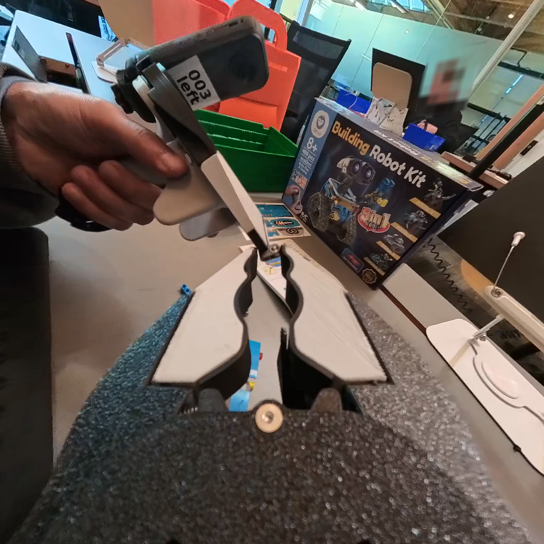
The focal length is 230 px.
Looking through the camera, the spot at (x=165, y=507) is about 0.040m away.
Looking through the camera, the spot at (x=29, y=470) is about 0.152m away.
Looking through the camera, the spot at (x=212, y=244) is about 0.393m away.
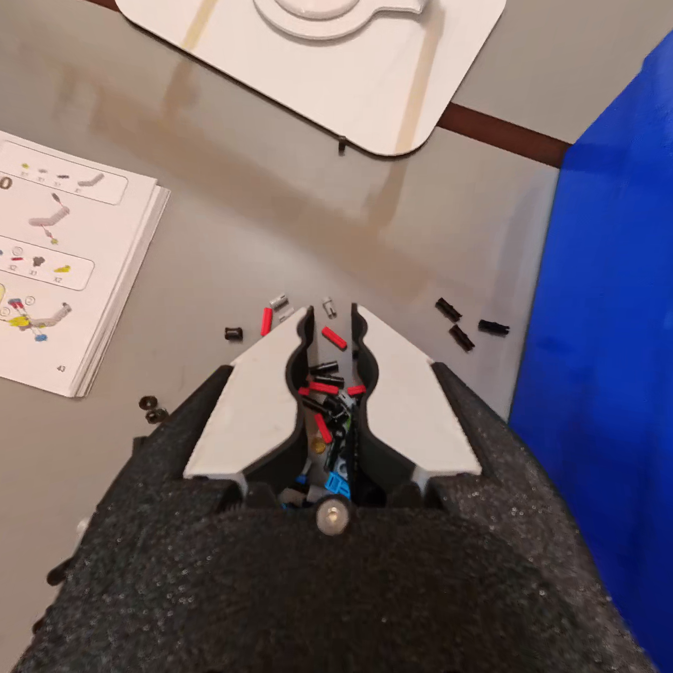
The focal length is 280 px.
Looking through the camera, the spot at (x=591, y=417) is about 0.105m away.
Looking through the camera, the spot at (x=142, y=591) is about 0.043m away.
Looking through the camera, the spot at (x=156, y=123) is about 0.174m away.
